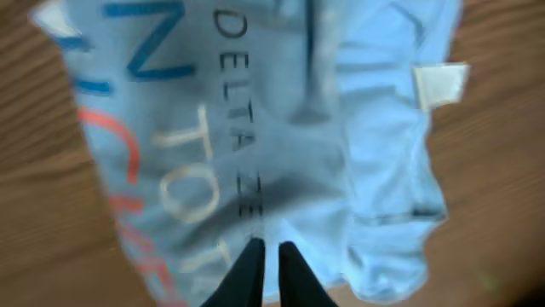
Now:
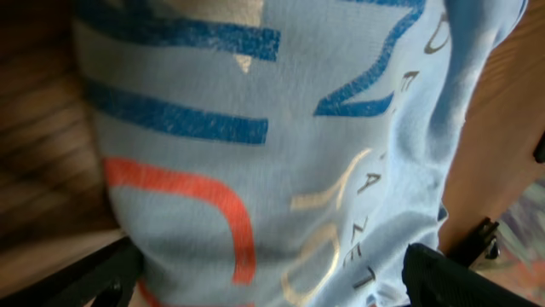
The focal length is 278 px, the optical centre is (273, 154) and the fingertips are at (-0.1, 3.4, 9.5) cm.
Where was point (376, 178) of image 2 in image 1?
[250, 139]
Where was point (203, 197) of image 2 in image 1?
[107, 127]
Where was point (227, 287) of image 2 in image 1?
[125, 184]
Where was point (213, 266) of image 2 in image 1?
[120, 170]
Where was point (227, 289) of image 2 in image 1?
[125, 185]
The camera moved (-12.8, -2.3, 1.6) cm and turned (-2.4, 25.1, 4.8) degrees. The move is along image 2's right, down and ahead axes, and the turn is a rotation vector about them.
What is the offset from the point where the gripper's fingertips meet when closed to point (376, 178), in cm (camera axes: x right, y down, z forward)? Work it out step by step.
In image 1: (250, 139)
Lens distortion: small
With the camera's turn undone = (250, 139) rotated by (2.4, -25.1, -4.8) degrees = (111, 132)
Shift in x = 111 - 376 = -265 px
Pixels from centre = 111 - 273 = -162 px
Depth = (focal length * move right - pixels from centre * move ahead) / shift = (278 * (-12.8) - (-162) * 1.6) / (-265) = (-3558.4 - (-259.2)) / (-265) = -3299.2 / (-265) = 12.4 cm
Right of the camera = (x - centre x) * depth / focal length = (376 - 273) * 12.4 / 278 = 4.6 cm
Down from the camera = (y - centre y) * depth / focal length = (178 - 154) * 12.4 / 278 = 1.1 cm
Offset = (right, down, depth) - fingertips = (4.6, 1.1, 12.4) - (-0.1, 3.4, 9.5) = (4.7, -2.3, 2.9) cm
Is that point where the fingertips would close? no
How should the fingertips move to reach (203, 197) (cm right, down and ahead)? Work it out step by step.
In image 1: (107, 127)
Lens distortion: small
With the camera's turn undone = (107, 127) rotated by (2.4, -25.1, -4.8) degrees = (-144, 126)
Shift in x = -144 - 203 = -347 px
Pixels from centre = -144 - 273 = -417 px
Depth = (focal length * move right - pixels from centre * move ahead) / shift = (278 * (-12.8) - (-417) * 1.6) / (-347) = (-3558.4 - (-667.2)) / (-347) = -2891.2 / (-347) = 8.3 cm
Right of the camera = (x - centre x) * depth / focal length = (203 - 273) * 8.3 / 278 = -2.1 cm
Down from the camera = (y - centre y) * depth / focal length = (197 - 154) * 8.3 / 278 = 1.3 cm
Offset = (right, down, depth) - fingertips = (-2.1, 1.3, 8.3) - (-0.1, 3.4, 9.5) = (-2.0, -2.1, -1.2) cm
Is that point where the fingertips would close? no
